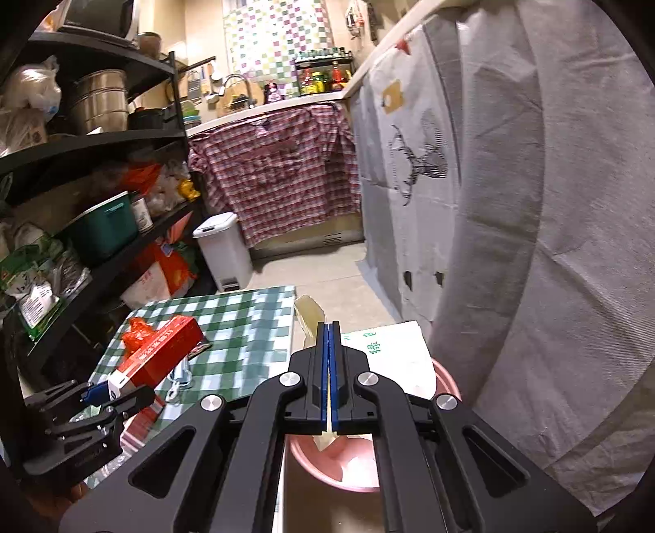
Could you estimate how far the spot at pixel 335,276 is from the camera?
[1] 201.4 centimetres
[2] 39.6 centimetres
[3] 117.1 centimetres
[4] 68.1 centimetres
3

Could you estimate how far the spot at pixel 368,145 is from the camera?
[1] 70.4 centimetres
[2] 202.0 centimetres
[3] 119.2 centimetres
1

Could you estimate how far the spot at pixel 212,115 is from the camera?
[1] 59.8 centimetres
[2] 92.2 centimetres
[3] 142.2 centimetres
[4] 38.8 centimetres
3

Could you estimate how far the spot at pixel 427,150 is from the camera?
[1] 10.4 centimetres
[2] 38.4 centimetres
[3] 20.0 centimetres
2

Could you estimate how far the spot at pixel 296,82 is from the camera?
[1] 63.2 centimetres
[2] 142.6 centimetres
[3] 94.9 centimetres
2

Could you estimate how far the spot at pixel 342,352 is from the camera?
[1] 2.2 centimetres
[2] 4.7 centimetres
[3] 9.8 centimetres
3

